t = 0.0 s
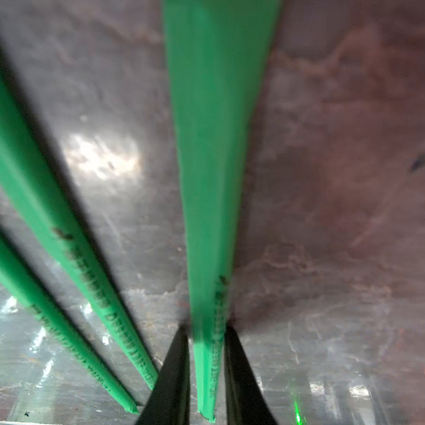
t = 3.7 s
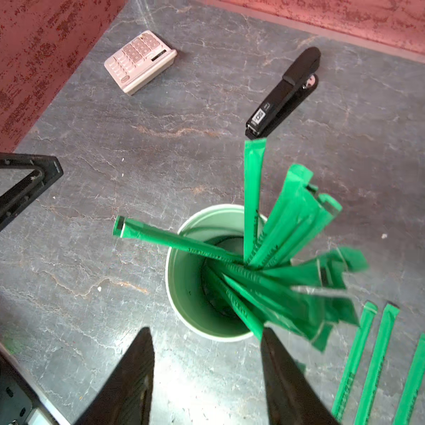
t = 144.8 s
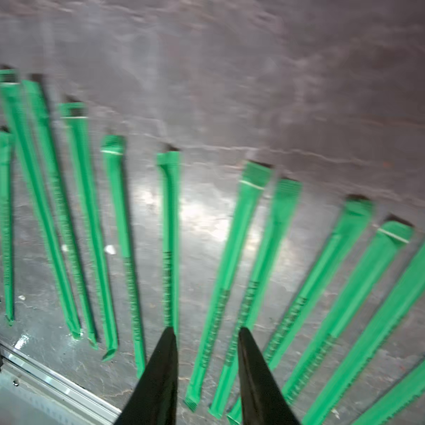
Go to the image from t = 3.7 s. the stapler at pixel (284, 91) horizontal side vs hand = right
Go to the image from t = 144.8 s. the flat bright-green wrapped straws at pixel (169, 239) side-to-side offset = 0.029 meters to the left
